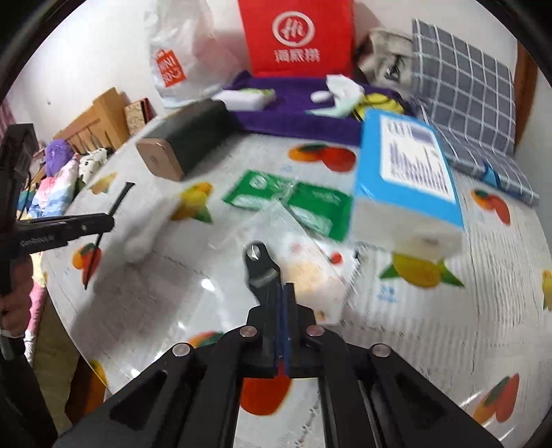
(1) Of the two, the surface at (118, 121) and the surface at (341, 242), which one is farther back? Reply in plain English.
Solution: The surface at (118, 121) is the more distant one.
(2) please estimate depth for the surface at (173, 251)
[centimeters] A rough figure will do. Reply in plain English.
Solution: It's about 19 centimeters away.
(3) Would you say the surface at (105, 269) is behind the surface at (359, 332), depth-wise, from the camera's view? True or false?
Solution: true
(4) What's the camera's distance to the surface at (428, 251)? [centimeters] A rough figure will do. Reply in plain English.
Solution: 14 centimeters from the camera.
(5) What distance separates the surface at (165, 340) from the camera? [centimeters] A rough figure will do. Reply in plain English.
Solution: Roughly 14 centimeters from the viewpoint.
